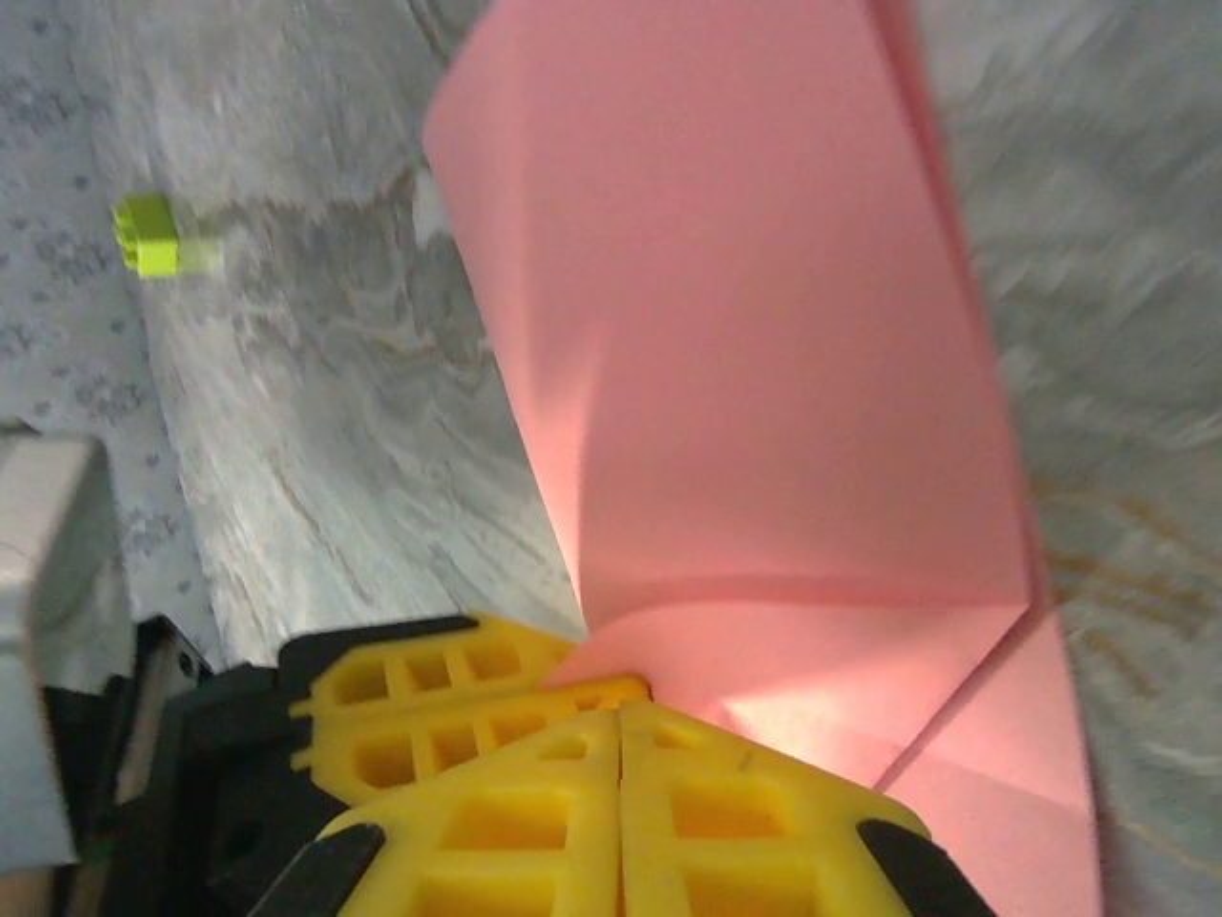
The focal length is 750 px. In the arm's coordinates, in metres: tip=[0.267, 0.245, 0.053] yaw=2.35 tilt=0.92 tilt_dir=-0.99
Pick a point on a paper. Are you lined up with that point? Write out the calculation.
Paper: pixel (697, 195)
Where the gripper would land if lowered straight down: (815, 640)
Error right in the image: about -0.024 m
Error up in the image: about 0.066 m
Image right, in the arm's axes = (cos(yaw), sin(yaw)) = (cos(2.35), sin(2.35)) = (-0.703, 0.711)
Image up, in the arm's axes = (-sin(yaw), cos(yaw)) = (-0.711, -0.703)
Move = error right * image right + error up * image up = -0.024 * (-0.703, 0.711) + 0.066 * (-0.711, -0.703) = (-0.030, -0.063) m
Target = tip + move = (0.267, 0.245) + (-0.030, -0.063) = (0.237, 0.182) m
Length of the move = sqrt((-0.030)^2 + (-0.063)^2) = 0.070 m
Lined up (within 0.02 m)? 0.070 >= 0.02, so no
